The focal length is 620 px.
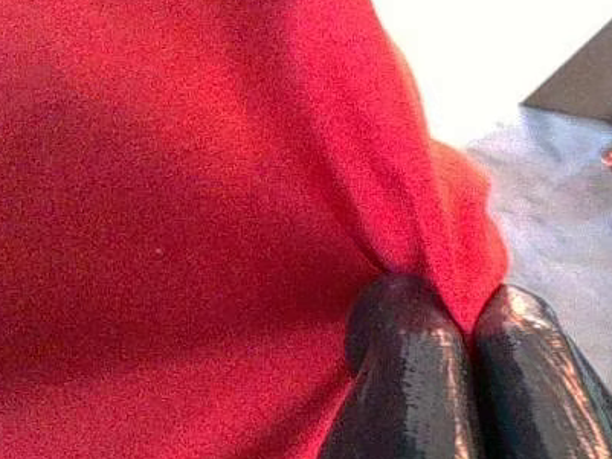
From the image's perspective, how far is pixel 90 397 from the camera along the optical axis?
0.090 m

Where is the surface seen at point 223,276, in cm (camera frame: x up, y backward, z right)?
(-0.8, -9.8, -1.3)

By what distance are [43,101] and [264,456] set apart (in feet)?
0.204

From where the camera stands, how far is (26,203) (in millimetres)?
91

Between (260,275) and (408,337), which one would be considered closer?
(408,337)

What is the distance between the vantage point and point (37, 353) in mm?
89

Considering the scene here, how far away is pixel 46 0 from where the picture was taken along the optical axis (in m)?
0.103

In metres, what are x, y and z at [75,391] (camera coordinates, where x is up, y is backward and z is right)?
(-0.023, -0.090, -0.033)

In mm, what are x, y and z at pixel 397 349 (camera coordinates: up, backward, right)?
(-13, -66, 10)

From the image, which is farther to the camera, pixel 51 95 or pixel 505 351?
pixel 51 95

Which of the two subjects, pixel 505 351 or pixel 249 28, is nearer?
pixel 505 351

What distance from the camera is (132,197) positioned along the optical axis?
9.5 cm

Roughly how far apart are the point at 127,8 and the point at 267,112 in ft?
0.095

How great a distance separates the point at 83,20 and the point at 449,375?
80 millimetres

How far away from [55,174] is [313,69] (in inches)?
1.59

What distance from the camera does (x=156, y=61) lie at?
10.1 centimetres

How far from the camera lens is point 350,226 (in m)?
0.093

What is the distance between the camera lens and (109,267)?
0.306ft

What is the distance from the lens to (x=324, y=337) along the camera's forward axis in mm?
98

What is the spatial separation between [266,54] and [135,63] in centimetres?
2.1

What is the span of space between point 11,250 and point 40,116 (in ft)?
0.067
